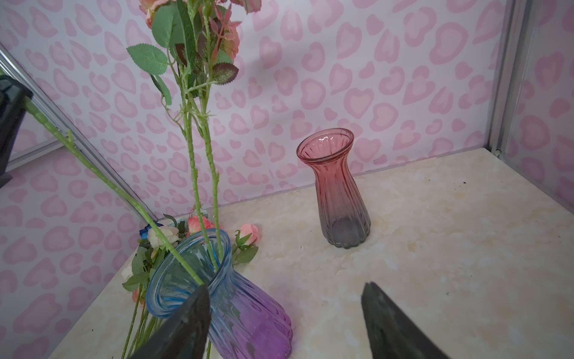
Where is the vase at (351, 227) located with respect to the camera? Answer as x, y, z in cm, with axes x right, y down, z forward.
(12.9, 8.6, 39.1)
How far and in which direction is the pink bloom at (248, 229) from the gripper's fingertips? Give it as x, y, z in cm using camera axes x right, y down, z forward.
(-9.4, 6.8, 42.1)
